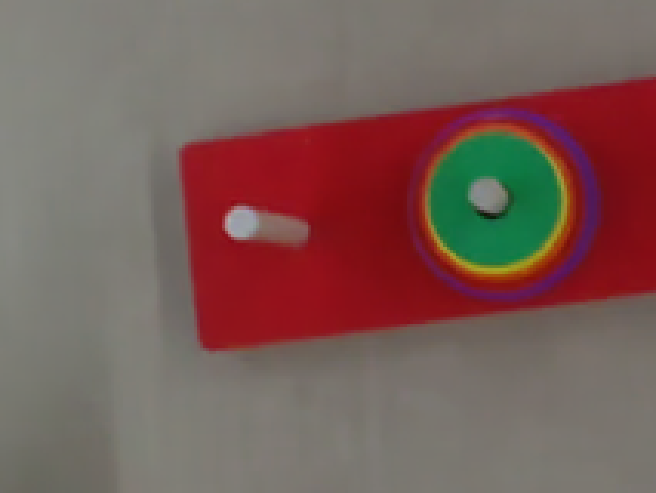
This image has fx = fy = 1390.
| depth reading for pixel (503,130) | 361 millimetres |
| depth to pixel (50,429) | 418 millimetres |
| pixel (343,41) camera range | 407 millimetres |
